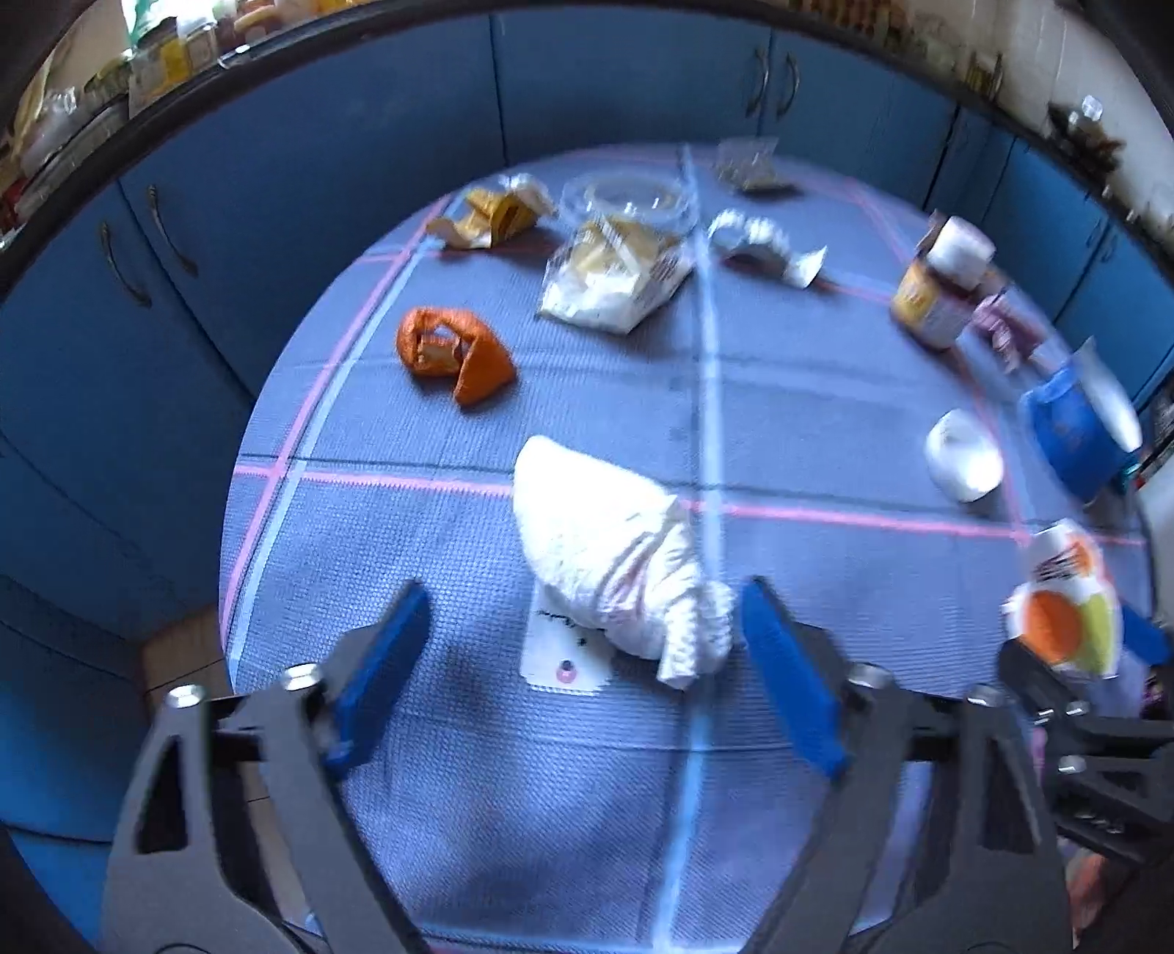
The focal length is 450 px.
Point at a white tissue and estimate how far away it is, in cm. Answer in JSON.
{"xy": [605, 538], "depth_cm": 11.2}
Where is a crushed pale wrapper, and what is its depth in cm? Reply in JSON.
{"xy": [617, 269], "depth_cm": 18.1}
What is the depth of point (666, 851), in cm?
9.2
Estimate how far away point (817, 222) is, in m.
0.254
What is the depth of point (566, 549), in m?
0.115
